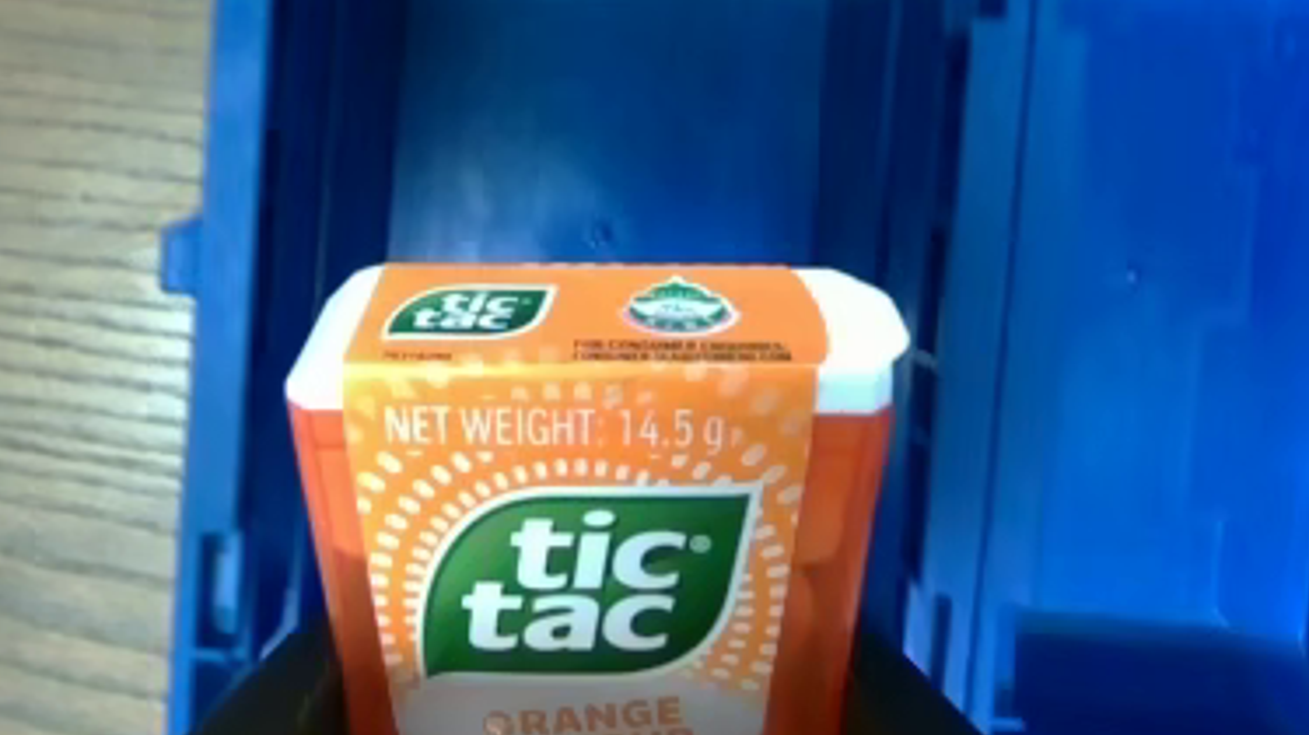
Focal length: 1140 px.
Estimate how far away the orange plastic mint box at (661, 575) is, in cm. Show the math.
Real span: about 3.6 cm
Edge pixels: (323, 575), (859, 575)
Span in the image = 859 - 323 = 536 px
Depth = focal length * real span / span in the image = 1140 * 3.6 / 536 = 7.7 cm
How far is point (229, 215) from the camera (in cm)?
13.8
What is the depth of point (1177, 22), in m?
0.21
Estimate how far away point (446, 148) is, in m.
0.22
